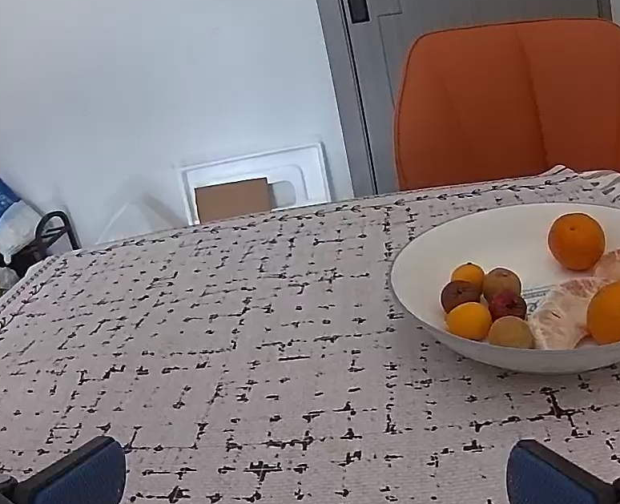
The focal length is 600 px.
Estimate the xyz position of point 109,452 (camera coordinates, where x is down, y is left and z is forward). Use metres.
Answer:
(0.041, 0.042, 0.116)

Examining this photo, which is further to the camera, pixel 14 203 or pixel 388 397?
pixel 14 203

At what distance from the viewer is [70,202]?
203.0 centimetres

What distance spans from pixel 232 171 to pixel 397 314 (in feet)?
5.13

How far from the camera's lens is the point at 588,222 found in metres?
0.39

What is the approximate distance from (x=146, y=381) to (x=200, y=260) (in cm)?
20.2

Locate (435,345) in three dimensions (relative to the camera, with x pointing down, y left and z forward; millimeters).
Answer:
(58, -79, 369)

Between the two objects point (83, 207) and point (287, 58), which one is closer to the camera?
point (287, 58)

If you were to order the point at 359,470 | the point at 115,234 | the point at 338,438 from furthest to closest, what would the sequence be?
the point at 115,234
the point at 338,438
the point at 359,470

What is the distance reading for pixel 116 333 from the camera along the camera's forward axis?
461 millimetres

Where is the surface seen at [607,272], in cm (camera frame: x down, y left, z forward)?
(1.1, -19.8, 36.5)

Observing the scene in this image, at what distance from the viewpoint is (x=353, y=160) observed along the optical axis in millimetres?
1867

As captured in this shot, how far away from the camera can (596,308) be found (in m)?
0.31

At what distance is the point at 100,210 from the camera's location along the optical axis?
203.0cm

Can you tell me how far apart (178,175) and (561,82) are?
138.1 cm

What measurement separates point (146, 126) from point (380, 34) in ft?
2.64

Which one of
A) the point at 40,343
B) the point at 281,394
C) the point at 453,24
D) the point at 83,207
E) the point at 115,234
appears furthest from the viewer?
the point at 83,207

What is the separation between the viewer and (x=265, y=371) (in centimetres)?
38.1

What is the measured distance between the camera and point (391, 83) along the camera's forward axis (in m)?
1.76

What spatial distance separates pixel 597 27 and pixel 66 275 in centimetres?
85.2

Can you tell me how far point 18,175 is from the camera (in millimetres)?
2009

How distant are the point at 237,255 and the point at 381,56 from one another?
1337 millimetres
